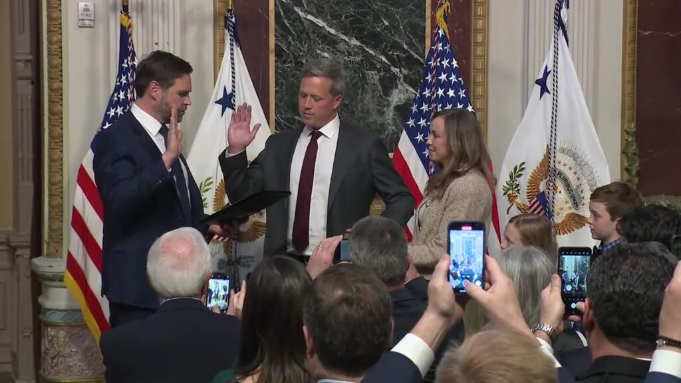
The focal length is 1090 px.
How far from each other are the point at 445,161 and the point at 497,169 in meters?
1.50

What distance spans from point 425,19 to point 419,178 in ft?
3.16

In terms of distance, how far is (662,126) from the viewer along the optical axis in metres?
6.02

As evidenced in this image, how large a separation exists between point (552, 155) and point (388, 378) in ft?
11.9

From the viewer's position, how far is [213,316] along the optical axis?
284 cm

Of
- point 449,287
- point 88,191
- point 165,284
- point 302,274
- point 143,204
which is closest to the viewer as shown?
point 449,287

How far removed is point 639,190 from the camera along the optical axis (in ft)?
19.9

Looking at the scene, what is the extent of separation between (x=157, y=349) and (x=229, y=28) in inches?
119

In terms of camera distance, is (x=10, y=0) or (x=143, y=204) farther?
(x=10, y=0)

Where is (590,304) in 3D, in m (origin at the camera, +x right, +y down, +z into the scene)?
(0.49, 0.22, 2.16)

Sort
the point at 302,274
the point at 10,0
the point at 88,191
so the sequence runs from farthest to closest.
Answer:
the point at 10,0
the point at 88,191
the point at 302,274

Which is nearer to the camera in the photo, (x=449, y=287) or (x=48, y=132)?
(x=449, y=287)

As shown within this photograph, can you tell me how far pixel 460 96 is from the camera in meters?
5.54

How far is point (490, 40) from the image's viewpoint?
5.97m

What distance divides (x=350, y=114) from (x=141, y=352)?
337 centimetres

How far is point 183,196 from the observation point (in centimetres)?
436

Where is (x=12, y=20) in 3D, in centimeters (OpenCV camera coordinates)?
(-205, -107, 686)

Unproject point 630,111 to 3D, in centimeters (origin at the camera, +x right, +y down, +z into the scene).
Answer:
(159, -44, 598)

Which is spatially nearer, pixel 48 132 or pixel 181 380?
pixel 181 380

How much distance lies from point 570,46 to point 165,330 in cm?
379

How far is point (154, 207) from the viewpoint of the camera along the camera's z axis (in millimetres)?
4254

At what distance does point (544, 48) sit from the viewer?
19.4 ft

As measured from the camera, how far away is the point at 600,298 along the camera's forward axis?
2.12m
